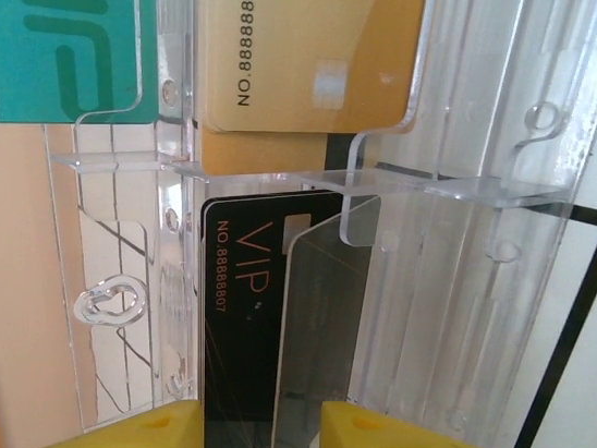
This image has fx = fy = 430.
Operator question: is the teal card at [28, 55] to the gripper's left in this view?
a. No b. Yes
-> b
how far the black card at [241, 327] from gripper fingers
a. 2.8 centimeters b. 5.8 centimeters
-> a
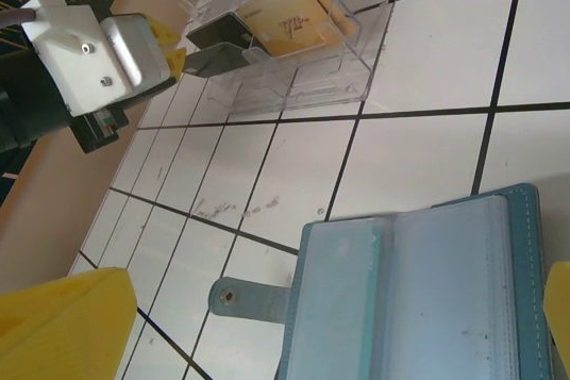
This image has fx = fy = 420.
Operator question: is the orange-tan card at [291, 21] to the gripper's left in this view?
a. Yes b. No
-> a
